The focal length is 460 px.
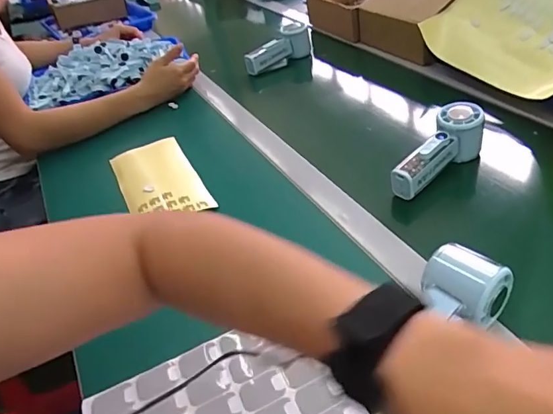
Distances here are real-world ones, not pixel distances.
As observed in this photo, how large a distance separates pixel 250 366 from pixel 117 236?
0.557ft

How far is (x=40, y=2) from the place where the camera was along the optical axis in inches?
60.22

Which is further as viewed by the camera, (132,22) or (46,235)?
(132,22)

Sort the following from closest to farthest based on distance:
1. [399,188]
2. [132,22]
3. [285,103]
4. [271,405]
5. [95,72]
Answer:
[271,405] < [399,188] < [95,72] < [285,103] < [132,22]

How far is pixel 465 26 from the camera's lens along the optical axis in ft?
2.42

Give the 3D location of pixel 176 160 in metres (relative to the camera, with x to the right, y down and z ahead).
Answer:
(-0.153, -0.073, 0.718)

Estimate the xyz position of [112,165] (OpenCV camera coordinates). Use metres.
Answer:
(-0.251, -0.065, 0.722)

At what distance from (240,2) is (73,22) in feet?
1.59

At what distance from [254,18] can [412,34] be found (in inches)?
27.55

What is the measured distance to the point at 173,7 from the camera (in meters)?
1.84

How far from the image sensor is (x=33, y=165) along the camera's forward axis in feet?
2.80

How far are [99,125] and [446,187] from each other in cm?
56.4

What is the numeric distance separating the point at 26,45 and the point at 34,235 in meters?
0.94

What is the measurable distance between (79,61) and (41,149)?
9.73 inches

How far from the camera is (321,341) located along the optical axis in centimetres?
22.3

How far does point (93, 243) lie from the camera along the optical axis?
0.953ft

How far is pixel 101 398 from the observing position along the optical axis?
1.305 feet

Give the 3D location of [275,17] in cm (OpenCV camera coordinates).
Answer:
(-0.3, -53.7, 128.6)

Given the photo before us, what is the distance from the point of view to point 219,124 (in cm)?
76.7

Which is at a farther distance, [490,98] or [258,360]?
[490,98]

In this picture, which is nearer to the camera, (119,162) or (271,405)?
(271,405)

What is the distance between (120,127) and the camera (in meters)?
0.80

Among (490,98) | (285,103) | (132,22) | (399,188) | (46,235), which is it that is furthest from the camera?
(132,22)
